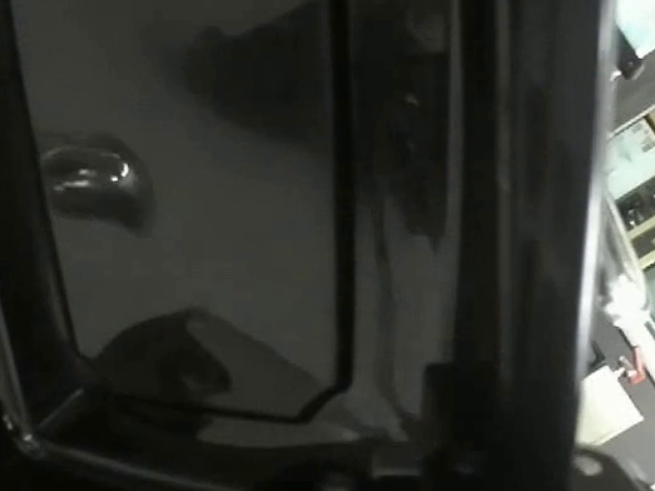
**I need to know: is the point at (560,186) nearer the camera than the point at (407,410) is? Write 1 for yes and 0 for no.**
1

**does the point at (557,287) sit closer to the lens than the point at (120,388) does
Write 1 for yes and 0 for no.**
1

**Find the depth of the point at (551,336). Answer in cm. No need to be exact. Tell me briefly.**
12 cm or so.

**What's the camera depth reading for the point at (562,460)? Answer in cm. No need to be exact. Tell me briefly.**
Around 12 cm.

**Depth reading at the point at (318,465)? Answer in cm. No need to be exact. Tell me briefly.**
About 12 cm from the camera.

